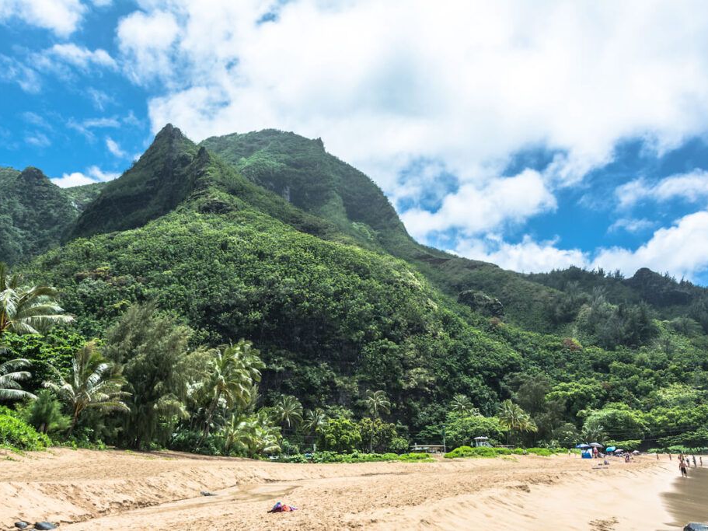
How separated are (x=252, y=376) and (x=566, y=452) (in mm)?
44830

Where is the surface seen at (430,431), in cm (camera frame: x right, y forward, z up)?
(1296, 7892, -2821)

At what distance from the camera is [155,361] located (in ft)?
104

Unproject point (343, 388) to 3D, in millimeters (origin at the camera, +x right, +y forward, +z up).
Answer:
(-1850, 79753, -21124)

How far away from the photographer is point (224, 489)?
19497 mm

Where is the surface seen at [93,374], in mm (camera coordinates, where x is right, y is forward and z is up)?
(-15652, 28111, -6567)

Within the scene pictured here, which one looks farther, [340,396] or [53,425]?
[340,396]

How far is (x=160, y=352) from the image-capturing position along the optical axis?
1242 inches

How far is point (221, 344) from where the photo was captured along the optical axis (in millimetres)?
74254

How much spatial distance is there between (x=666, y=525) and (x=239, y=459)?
2588 cm

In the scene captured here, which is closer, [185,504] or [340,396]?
[185,504]

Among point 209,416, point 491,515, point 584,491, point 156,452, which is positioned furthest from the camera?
point 209,416

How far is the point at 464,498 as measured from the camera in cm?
1362

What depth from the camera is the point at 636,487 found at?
1099 inches

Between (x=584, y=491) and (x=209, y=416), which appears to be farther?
(x=209, y=416)

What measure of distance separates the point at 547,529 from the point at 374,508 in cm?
458

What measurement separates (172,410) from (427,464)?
19.5m

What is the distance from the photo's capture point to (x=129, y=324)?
109 feet

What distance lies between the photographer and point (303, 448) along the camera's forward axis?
6151cm

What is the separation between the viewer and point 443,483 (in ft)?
65.7

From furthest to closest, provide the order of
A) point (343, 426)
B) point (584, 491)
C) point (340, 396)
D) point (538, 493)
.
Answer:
point (340, 396) → point (343, 426) → point (584, 491) → point (538, 493)

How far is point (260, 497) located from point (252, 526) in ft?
23.1

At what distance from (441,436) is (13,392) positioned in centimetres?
6491
